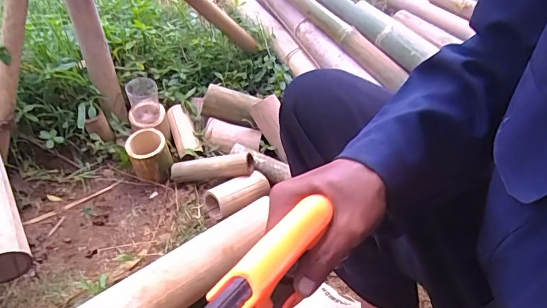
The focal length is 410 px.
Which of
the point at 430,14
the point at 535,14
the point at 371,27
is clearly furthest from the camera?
the point at 430,14

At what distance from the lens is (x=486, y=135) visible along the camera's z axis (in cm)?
34.2

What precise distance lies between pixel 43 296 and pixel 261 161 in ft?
1.513

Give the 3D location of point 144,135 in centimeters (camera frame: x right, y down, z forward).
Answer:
(-27.1, -3.9, 87.1)

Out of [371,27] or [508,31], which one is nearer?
[508,31]

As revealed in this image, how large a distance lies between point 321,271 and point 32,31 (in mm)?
917

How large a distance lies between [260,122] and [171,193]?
0.242 m

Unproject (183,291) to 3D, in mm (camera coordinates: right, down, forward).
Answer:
(-136, 208, 626)

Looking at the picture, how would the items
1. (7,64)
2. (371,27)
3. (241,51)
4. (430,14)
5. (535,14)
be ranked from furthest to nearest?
(430,14)
(241,51)
(371,27)
(7,64)
(535,14)

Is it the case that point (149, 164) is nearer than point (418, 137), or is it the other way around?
point (418, 137)

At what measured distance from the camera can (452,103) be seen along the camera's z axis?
0.344 meters

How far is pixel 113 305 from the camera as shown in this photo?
1.891ft

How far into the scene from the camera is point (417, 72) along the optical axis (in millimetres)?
395

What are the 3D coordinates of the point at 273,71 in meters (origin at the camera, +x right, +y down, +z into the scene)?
(0.001, -0.209, 1.053)

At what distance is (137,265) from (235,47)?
23.76 inches

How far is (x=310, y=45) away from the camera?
3.302 feet

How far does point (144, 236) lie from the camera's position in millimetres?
798

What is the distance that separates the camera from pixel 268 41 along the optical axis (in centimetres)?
108.4

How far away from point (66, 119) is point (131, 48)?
0.222 m

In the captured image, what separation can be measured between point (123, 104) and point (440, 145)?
0.810 metres

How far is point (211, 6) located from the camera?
1006mm

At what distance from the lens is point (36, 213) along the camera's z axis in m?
0.830
